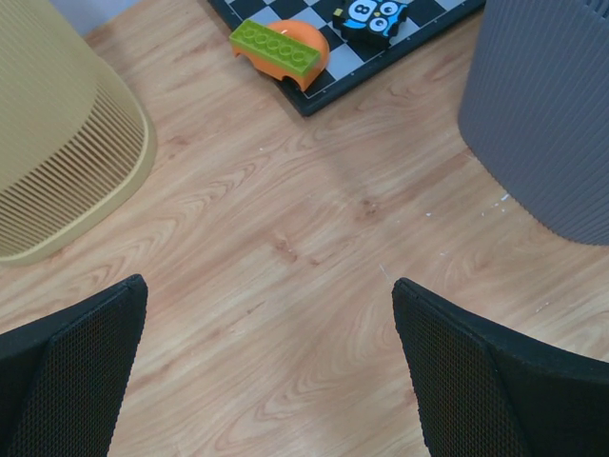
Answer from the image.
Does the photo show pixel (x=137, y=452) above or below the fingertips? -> In the photo, pixel (x=137, y=452) is below the fingertips.
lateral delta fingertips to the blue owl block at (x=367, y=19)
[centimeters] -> Estimate: 9.6 cm to the right.
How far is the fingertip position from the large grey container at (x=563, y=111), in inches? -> About 9.4 in.
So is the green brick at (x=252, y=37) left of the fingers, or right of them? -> Should be left.
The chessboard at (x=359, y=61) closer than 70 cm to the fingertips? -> Yes
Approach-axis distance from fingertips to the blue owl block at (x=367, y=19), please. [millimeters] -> The blue owl block at (x=367, y=19) is 365 mm ahead.
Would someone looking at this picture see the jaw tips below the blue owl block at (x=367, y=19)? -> Yes.
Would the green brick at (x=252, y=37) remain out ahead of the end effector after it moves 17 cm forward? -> Yes
